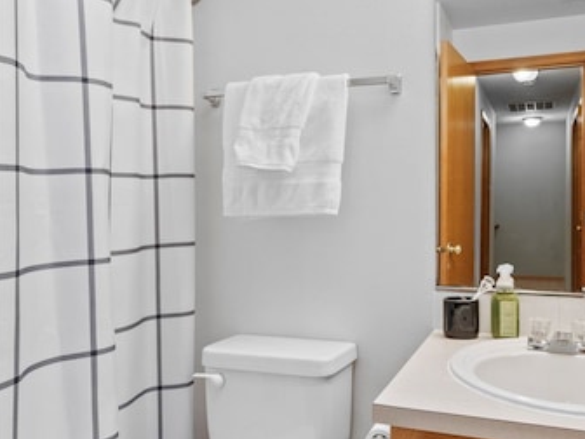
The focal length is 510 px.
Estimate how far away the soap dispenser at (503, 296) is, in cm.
135.2
